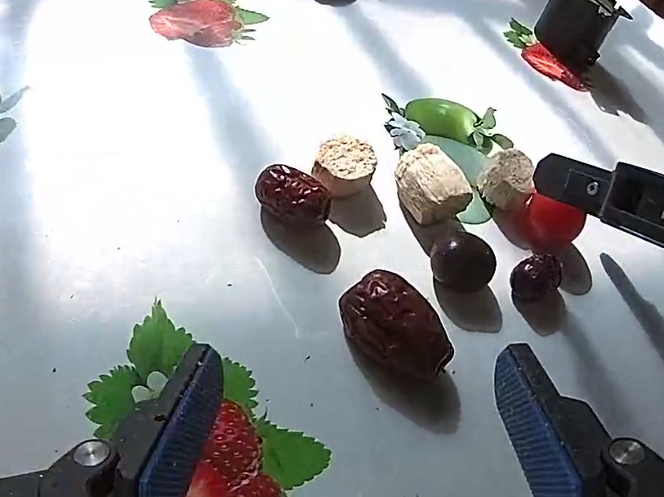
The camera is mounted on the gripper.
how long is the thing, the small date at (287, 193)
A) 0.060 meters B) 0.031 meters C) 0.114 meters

B) 0.031 meters

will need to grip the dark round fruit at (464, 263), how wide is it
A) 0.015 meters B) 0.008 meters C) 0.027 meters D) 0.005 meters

C) 0.027 meters

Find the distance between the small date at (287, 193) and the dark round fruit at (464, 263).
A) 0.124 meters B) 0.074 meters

B) 0.074 meters

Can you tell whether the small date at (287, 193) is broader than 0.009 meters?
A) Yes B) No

A) Yes

